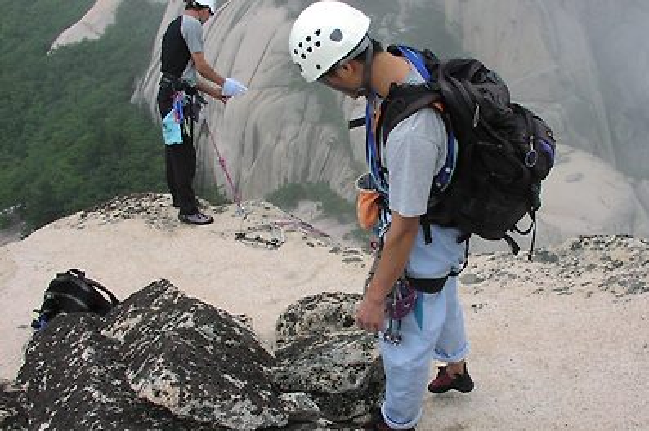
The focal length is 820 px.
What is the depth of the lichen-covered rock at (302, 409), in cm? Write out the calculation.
Opposite edges: (279, 396), (320, 417)
Physical size ≈ 21.1 cm
Apparent size = sqrt((320 - 279)^2 + (417 - 396)^2) = 46 px
Depth = focal length * physical size / apparent size = 820 * 21.1 / 46 = 376.1 cm
